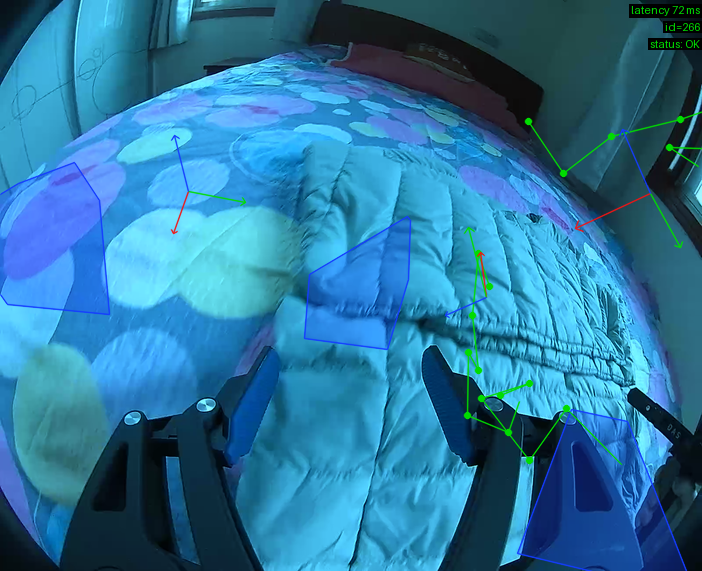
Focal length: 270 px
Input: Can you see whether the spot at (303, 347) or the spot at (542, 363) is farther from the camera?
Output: spot at (542, 363)
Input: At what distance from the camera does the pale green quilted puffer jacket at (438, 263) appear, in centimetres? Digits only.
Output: 17.7
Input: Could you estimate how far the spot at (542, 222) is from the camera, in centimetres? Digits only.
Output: 33.4
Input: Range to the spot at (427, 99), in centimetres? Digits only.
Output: 81.2
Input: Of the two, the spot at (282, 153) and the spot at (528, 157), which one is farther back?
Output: spot at (528, 157)
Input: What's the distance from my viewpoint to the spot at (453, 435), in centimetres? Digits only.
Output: 7.3
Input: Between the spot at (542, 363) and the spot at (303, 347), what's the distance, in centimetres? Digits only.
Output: 17.8
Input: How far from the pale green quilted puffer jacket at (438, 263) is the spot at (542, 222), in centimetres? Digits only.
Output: 29.4
